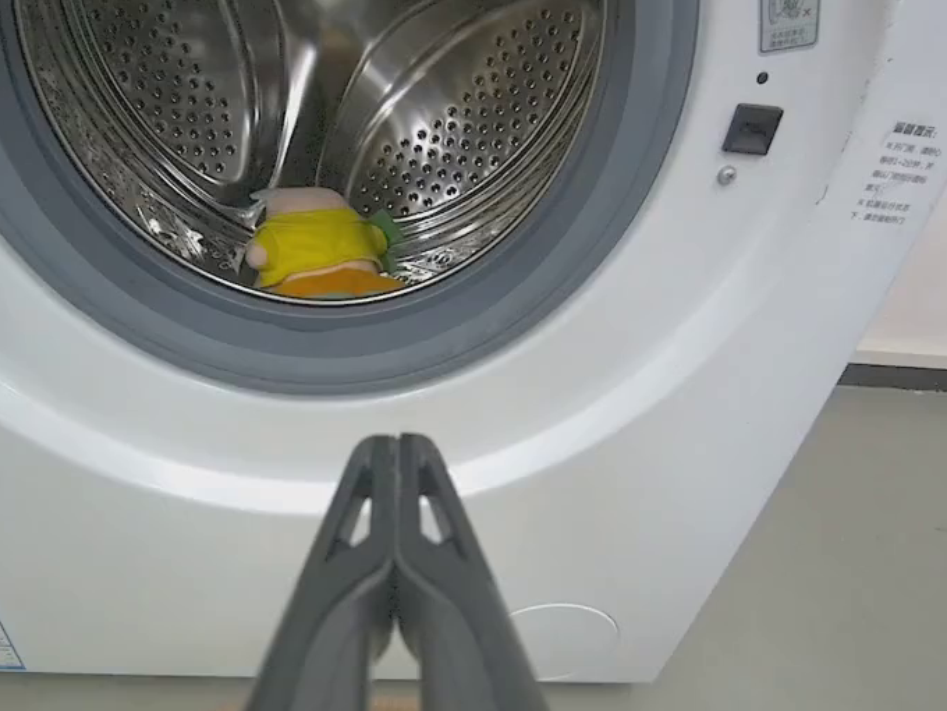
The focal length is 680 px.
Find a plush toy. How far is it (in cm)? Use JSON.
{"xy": [314, 253], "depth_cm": 52.9}
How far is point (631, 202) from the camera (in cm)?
33.4
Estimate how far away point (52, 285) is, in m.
0.35
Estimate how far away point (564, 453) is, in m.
0.41
